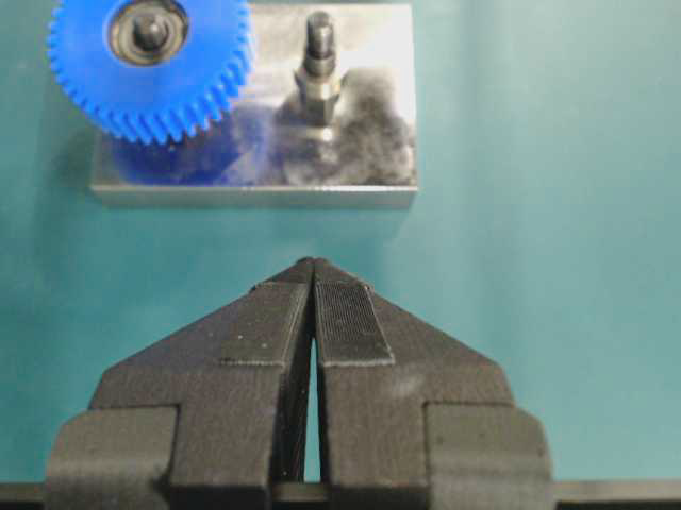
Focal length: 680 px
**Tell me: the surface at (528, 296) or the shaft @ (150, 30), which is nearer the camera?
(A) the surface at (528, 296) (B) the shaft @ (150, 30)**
(B)

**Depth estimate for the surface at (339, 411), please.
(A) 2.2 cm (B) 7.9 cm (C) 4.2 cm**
(B)

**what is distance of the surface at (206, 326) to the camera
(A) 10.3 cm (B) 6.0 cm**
(A)

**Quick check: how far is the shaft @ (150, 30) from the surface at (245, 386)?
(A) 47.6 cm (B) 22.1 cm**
(B)

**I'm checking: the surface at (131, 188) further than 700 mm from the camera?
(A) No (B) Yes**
(A)

